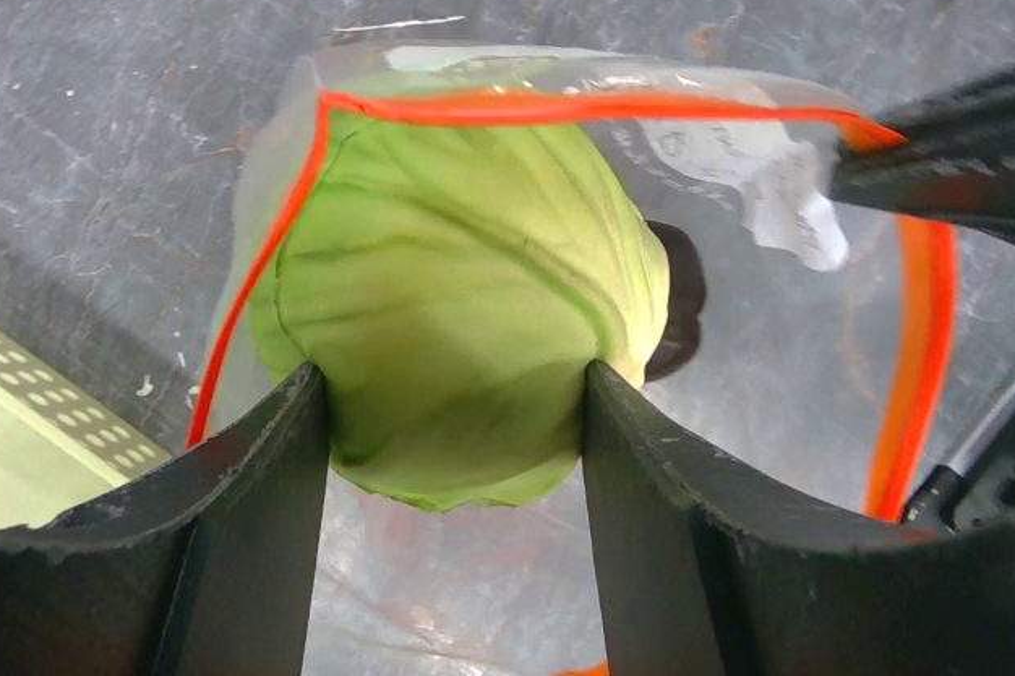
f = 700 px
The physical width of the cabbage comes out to 3.4 inches.
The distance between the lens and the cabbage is 5.0 inches.
